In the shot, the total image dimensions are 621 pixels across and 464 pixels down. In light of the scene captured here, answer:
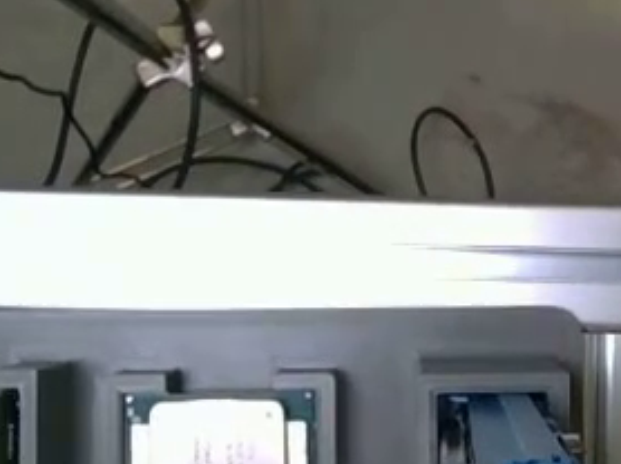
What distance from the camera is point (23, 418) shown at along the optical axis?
0.808 ft

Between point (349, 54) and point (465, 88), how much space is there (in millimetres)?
152

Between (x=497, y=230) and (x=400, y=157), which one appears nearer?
(x=497, y=230)

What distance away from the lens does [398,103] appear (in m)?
1.10

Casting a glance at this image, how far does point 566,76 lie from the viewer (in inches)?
42.24

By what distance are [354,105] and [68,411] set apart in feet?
2.88

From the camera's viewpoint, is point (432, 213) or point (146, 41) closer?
point (432, 213)

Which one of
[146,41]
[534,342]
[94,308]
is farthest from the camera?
[146,41]

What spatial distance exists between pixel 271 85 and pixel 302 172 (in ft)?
0.47

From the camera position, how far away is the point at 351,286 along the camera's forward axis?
0.868ft

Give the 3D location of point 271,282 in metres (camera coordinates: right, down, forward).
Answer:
(-0.011, 0.015, 0.267)

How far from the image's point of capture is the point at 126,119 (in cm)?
82.6

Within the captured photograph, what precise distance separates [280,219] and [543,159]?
2.822 ft

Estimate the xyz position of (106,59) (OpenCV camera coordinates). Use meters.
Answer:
(-0.257, -0.222, 1.177)

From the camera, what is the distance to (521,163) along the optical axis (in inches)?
42.28

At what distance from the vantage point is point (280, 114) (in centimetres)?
112.1

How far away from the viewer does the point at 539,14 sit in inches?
42.64

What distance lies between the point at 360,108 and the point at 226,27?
19.9 centimetres

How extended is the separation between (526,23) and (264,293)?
91.1 centimetres

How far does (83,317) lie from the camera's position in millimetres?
271

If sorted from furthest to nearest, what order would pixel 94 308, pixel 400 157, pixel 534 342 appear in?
1. pixel 400 157
2. pixel 94 308
3. pixel 534 342

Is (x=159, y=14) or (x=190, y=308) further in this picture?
(x=159, y=14)

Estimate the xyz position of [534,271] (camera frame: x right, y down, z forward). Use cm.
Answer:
(6.8, 1.2, 25.8)
